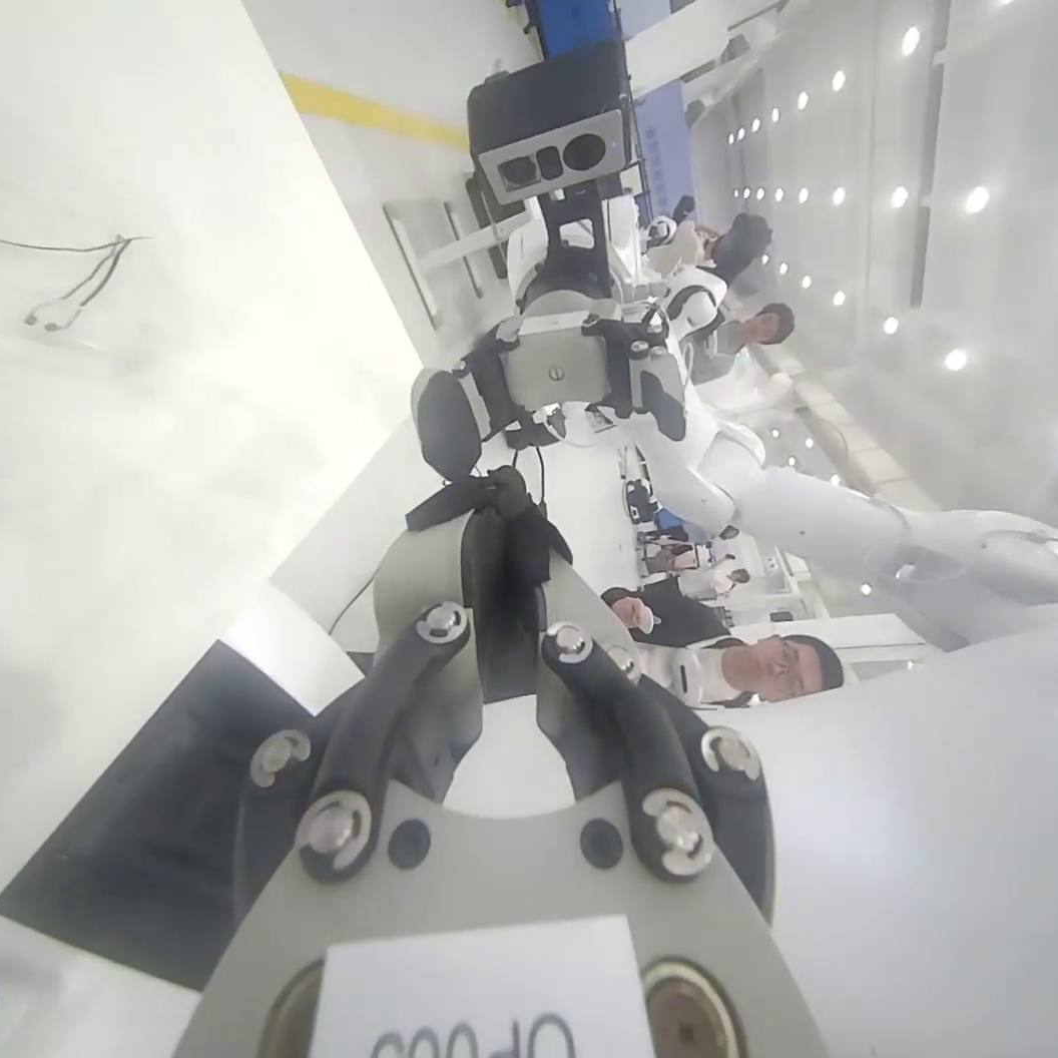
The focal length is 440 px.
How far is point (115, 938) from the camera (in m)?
0.47
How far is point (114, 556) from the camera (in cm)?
27.2
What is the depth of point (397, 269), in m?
1.86
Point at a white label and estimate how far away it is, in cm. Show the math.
Pixel: (552, 990)
Edges: (323, 987), (640, 987)
Size in pixels = 640 − 323 = 317 px
True size ≈ 3.3 cm
Depth = focal length × true size / size in pixels = 440 × 3.3 / 317 = 4.6 cm
